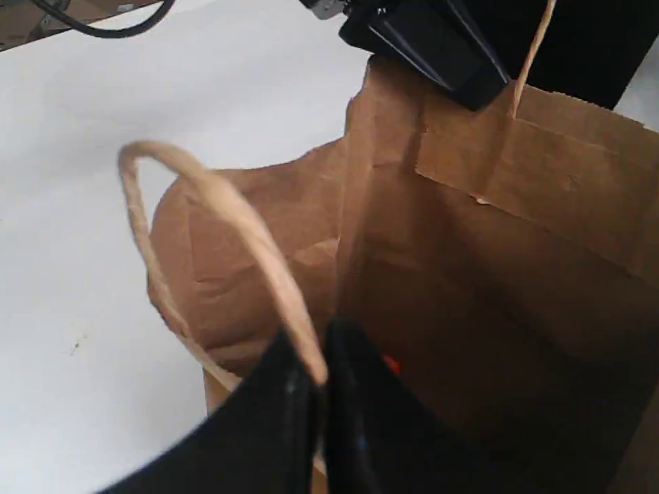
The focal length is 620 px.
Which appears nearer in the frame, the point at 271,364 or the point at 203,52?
the point at 271,364

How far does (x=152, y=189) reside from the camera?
65.7cm

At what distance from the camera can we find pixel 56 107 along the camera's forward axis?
0.770m

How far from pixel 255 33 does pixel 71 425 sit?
592 millimetres

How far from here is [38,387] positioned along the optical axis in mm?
503

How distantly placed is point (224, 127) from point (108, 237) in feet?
0.646

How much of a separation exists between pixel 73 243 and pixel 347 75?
39.0 cm

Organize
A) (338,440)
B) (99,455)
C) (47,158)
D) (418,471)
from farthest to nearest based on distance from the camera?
(47,158) → (99,455) → (338,440) → (418,471)

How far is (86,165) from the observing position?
691 mm

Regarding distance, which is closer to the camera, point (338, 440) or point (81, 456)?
point (338, 440)

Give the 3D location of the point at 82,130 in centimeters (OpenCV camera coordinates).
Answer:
(-29.3, -13.8, 73.3)

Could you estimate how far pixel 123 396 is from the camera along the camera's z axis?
0.495 metres

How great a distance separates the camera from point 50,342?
53.2 cm

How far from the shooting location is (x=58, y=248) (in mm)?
605

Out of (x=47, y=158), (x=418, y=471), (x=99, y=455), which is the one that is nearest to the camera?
(x=418, y=471)

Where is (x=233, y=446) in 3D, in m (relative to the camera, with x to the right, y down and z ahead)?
(-0.011, 0.022, 0.072)

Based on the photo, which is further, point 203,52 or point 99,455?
point 203,52

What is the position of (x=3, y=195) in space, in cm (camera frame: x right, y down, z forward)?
(-34.7, -5.5, 66.2)

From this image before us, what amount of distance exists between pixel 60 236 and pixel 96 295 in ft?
0.308

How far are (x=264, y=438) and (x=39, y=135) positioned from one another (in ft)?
2.470

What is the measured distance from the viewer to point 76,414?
486 mm

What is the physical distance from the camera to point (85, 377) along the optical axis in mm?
507
